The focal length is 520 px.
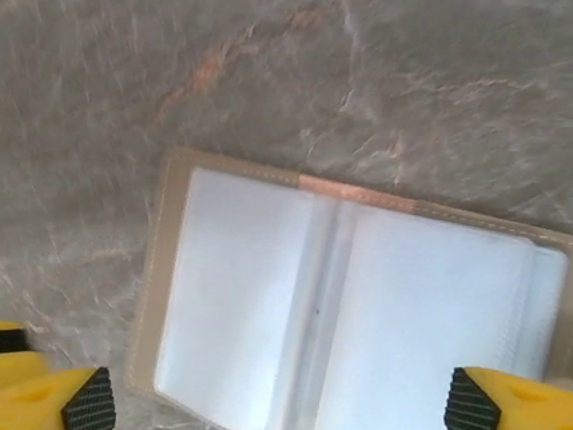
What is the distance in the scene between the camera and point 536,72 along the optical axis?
0.544 feet

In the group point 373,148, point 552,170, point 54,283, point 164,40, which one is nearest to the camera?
point 552,170

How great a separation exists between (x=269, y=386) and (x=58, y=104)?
0.531 ft

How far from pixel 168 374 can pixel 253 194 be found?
82 mm

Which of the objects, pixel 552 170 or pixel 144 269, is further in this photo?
pixel 144 269

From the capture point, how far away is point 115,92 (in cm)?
23.1

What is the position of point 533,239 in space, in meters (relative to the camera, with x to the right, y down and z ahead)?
(0.078, 0.008, 0.167)

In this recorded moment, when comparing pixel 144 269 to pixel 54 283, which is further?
pixel 54 283

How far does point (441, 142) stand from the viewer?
177 mm

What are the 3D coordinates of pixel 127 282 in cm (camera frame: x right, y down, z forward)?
(-7.0, 3.0, 23.0)

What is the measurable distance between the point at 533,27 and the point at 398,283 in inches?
3.69

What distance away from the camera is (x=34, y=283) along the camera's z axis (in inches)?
9.91

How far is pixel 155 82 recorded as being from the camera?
0.222 metres

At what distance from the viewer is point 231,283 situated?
202 millimetres

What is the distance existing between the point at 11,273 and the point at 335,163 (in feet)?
0.574

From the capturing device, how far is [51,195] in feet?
0.808

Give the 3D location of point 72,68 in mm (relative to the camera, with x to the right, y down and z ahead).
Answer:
(-100, -69, 240)

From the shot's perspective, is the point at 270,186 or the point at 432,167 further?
the point at 270,186

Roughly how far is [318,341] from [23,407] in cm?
12.4

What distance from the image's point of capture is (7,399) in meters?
0.077

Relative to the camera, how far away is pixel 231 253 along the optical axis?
20.2 cm

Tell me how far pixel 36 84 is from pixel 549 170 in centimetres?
22.7

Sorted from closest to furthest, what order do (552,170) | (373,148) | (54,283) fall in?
(552,170) < (373,148) < (54,283)
